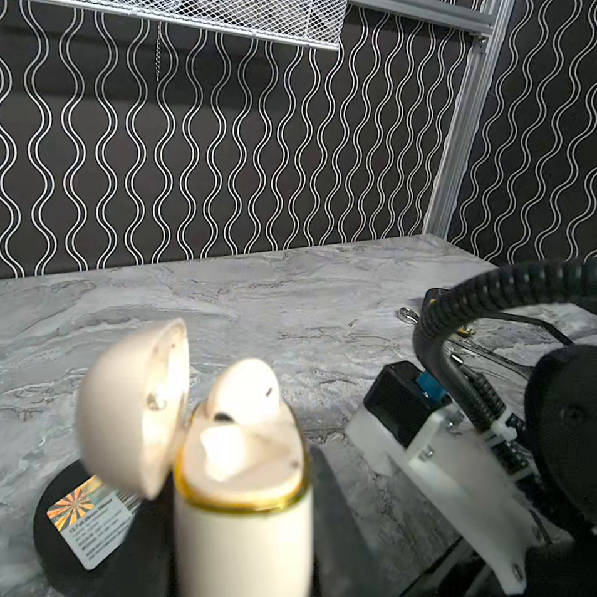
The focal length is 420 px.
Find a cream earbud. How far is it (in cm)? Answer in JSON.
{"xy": [252, 386], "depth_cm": 7.6}
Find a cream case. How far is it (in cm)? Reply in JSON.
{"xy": [235, 454], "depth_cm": 6.6}
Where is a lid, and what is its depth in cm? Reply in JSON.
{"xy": [131, 404], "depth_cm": 6.4}
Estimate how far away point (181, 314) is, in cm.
51.7
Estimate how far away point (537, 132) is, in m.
0.780
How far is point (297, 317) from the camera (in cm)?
54.9
